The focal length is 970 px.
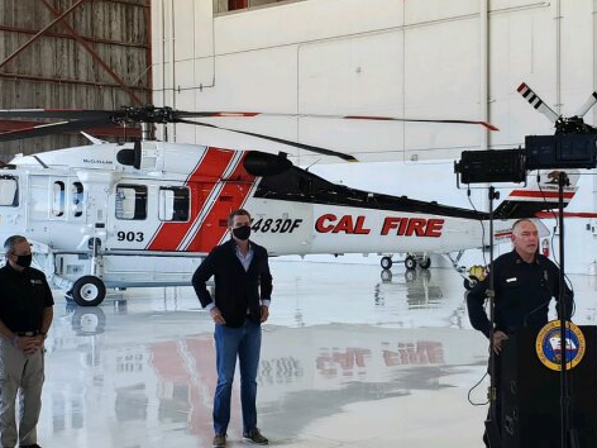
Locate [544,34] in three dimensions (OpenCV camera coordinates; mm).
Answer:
(5783, -4446, 22716)

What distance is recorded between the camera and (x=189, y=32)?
30703mm

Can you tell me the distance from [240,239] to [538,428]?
96.6 inches

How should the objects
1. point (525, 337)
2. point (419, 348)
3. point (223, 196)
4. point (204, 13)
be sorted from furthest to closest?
point (204, 13), point (223, 196), point (419, 348), point (525, 337)

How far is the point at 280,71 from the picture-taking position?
92.2 ft

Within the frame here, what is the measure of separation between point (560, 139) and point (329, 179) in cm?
2249

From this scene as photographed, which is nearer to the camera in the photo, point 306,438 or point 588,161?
point 588,161

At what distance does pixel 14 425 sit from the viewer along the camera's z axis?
6221mm

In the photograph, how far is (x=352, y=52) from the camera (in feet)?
86.9

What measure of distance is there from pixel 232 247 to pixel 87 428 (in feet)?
5.76

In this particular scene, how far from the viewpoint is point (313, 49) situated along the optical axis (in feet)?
89.8

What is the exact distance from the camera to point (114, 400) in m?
8.07

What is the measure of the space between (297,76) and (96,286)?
46.3 feet

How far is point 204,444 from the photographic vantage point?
6.56 m

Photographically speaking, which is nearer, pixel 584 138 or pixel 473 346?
pixel 584 138

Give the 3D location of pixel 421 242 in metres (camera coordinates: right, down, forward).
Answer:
(2.12, 0.31, 16.65)

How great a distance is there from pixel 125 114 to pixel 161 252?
9.11 feet

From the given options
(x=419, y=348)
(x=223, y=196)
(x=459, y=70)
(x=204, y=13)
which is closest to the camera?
(x=419, y=348)

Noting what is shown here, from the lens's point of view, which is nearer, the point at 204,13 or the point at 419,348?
the point at 419,348

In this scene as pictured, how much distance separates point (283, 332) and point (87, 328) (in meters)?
2.62

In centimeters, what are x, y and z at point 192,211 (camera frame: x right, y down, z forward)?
(-166, -19, 1522)

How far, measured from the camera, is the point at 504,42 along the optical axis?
2342 centimetres

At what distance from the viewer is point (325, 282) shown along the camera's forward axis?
69.0 feet
